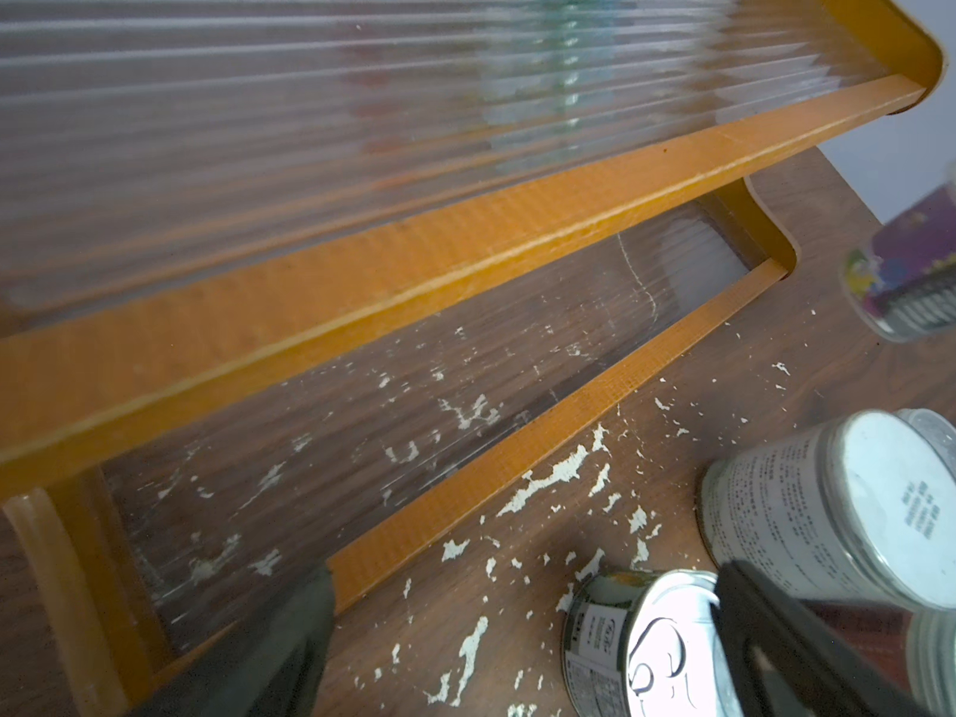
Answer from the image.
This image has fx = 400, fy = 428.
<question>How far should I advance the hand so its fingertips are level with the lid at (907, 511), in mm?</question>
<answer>It's 72 millimetres.</answer>
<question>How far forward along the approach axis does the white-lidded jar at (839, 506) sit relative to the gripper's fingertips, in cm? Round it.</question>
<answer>The white-lidded jar at (839, 506): 7 centimetres.</answer>
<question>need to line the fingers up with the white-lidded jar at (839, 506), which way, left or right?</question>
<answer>The answer is right.</answer>
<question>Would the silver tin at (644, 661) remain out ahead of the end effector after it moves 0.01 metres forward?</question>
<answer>yep</answer>
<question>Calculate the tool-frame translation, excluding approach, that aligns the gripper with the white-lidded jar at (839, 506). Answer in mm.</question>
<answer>Go 145 millimetres to the right and 53 millimetres down.</answer>
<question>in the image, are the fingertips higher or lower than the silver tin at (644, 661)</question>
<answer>In the image, the fingertips appear higher than the silver tin at (644, 661).</answer>
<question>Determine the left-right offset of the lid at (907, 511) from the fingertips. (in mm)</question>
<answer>179 millimetres to the right, roughly.</answer>
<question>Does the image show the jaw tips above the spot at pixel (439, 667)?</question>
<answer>Yep.</answer>
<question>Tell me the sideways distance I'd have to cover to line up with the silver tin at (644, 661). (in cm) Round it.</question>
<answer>Probably 5 centimetres to the right.</answer>
